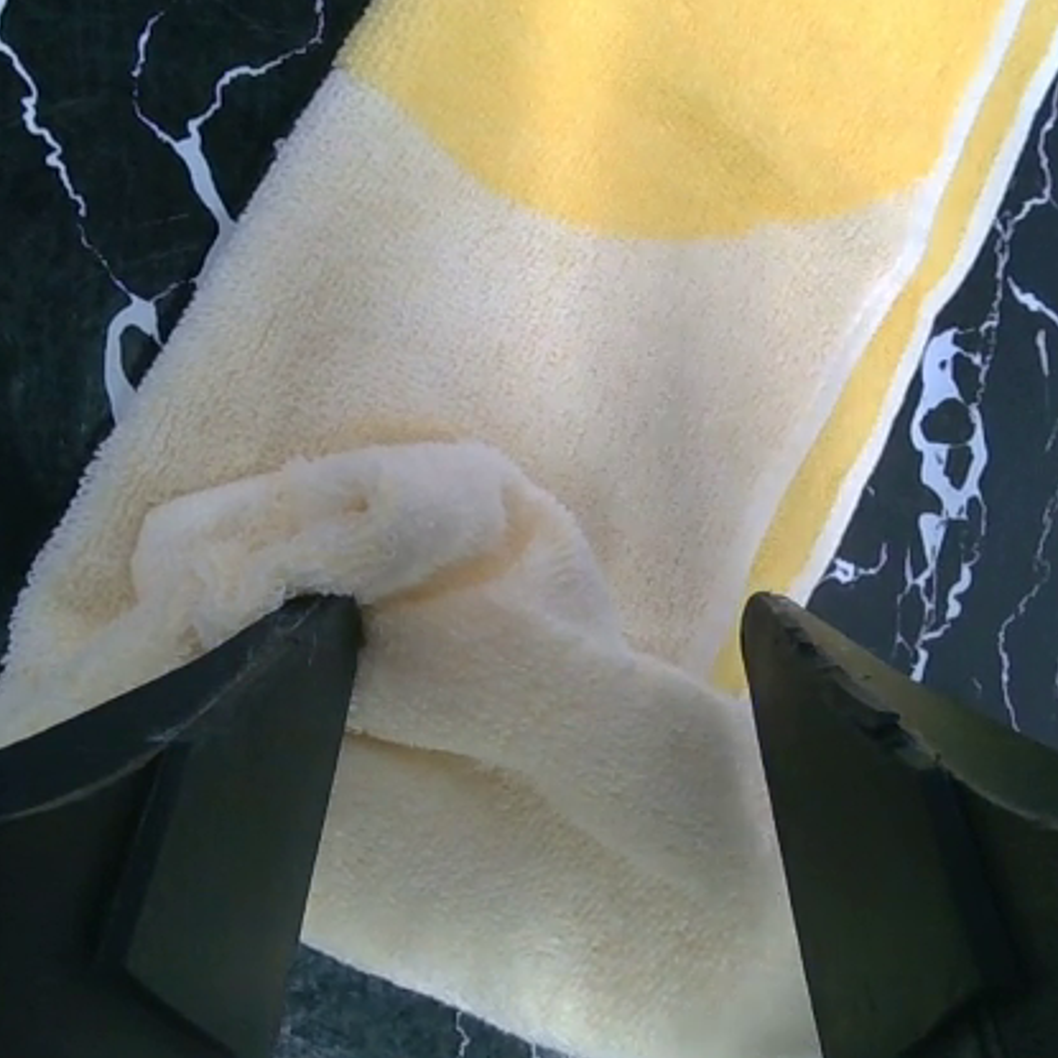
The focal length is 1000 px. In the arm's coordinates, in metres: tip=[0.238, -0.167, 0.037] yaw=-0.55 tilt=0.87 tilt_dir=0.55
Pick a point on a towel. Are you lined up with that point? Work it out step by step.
Towel: pixel (536, 368)
Spot straight below the gripper: (542, 620)
Gap right in the image ≈ 0.007 m
Gap up in the image ≈ 0.038 m
Image right, in the arm's axes = (cos(yaw), sin(yaw)) = (cos(-0.55), sin(-0.55)) = (0.853, -0.523)
Image up, in the arm's axes = (-sin(yaw), cos(yaw)) = (0.523, 0.853)
Move = gap right · image right + gap up · image up = 0.007 · (0.853, -0.523) + 0.038 · (0.523, 0.853) = (0.026, 0.029) m
Goal = tip + move = (0.238, -0.167) + (0.026, 0.029) = (0.264, -0.138) m
Distance to move = √(0.026² + 0.029²) = 0.039 m
Lined up (within 0.02 m)? 0.039 ≥ 0.02, so no
